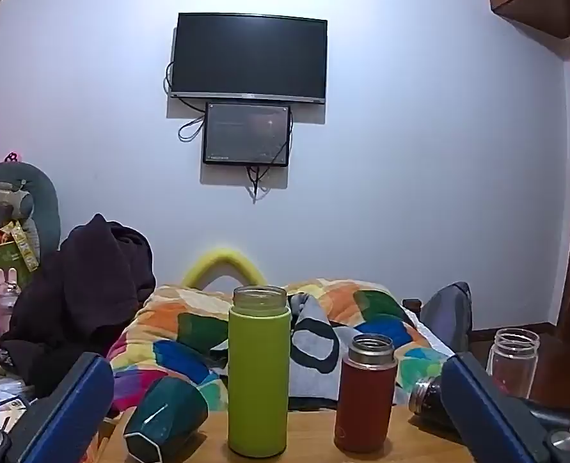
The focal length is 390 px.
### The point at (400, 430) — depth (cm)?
42.5

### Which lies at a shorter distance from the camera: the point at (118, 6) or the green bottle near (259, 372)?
green bottle near (259, 372)

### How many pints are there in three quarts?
There are six pints in three quarts.

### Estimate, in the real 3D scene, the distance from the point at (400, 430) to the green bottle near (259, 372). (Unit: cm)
20.7

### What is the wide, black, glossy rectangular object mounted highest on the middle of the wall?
A flat-screen television

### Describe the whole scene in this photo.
Several drink containers stand or lie on a wooden table in the foreground, with the dark blue gripper fingers visible at either side. Behind them is a bed with a bright multicoloured cover, and dark fabric is piled to the left. Two screens with dangling cables hang on the pale wall at the back.

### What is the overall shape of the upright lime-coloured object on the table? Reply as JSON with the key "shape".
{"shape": "cylinder"}

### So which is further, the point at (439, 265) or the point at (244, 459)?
point at (439, 265)

